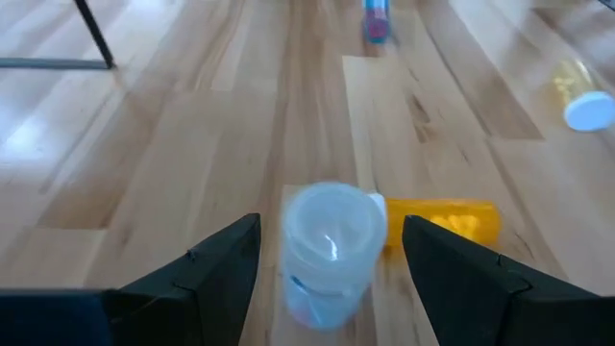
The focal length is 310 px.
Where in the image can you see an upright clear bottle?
[329, 253]

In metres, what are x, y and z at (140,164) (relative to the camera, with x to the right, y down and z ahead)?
(-0.103, -0.006, 0.189)

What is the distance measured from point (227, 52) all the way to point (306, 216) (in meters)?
0.229

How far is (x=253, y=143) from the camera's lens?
20.3cm

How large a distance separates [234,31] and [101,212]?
21.2 cm

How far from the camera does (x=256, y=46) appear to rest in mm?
282

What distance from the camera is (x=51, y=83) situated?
242mm

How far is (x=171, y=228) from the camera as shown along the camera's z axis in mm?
162

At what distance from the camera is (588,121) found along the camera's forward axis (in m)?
0.213

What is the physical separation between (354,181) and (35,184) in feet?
0.609

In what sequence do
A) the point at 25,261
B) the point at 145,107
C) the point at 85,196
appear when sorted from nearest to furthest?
1. the point at 25,261
2. the point at 85,196
3. the point at 145,107

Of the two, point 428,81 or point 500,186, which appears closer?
point 500,186

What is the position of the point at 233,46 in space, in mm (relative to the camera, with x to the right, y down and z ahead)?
(-69, -117, 282)

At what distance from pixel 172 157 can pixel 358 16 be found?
0.806 feet

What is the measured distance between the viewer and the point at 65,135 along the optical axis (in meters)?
0.205

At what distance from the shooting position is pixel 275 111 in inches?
8.80

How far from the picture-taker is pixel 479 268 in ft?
0.224

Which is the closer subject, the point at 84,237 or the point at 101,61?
the point at 84,237
